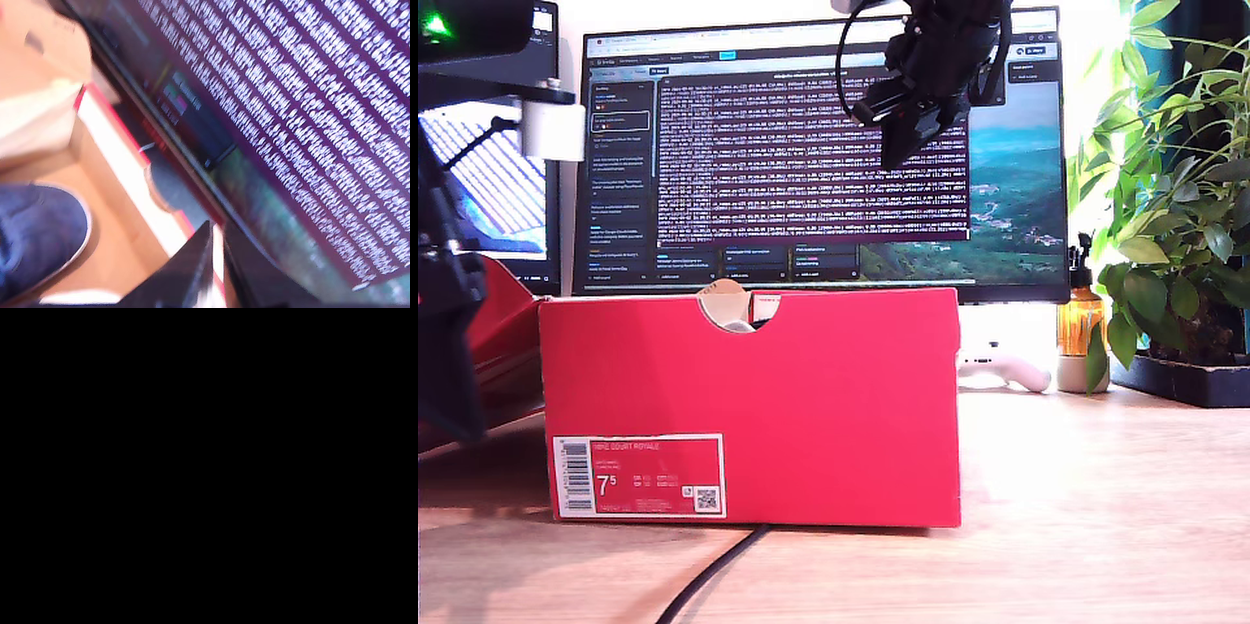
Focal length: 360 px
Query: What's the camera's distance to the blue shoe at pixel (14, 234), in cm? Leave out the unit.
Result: 25.9
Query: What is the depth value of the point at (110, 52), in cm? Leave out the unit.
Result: 29.2
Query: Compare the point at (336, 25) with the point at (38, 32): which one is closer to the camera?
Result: point at (336, 25)
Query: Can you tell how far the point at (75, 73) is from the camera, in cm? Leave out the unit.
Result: 28.9
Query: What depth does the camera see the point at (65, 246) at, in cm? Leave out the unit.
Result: 28.7
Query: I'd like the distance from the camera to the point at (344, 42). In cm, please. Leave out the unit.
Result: 17.4
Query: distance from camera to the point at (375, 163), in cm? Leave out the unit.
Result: 18.6
